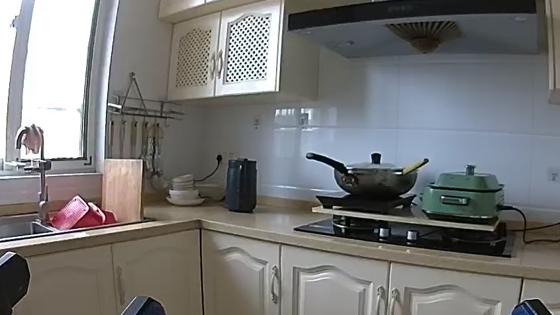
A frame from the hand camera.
The green cooker would end up on which side, right or left, if the picture were turned through 180°? Answer: left
If the green cooker and the kettle swapped places, which way would the kettle have to move across the image, right or left? Answer: right
Under the rule 'ignore the kettle unless it is the farther of it and the green cooker from the lens', is the kettle ignored? Answer: no
